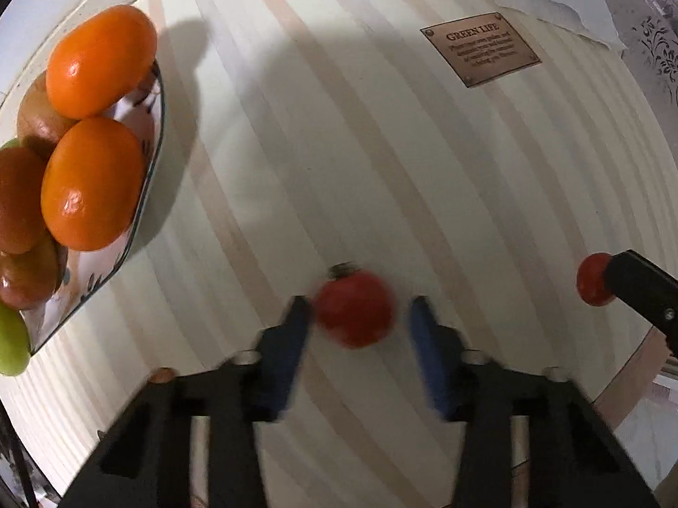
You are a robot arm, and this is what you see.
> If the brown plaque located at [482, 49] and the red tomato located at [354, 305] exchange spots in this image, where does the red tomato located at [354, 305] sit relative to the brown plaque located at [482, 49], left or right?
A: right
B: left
A
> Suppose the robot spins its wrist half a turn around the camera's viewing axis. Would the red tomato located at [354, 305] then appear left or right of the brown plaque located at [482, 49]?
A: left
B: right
B
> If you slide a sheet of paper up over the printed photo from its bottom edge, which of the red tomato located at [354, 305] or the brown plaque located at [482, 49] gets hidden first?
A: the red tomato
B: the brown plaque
A
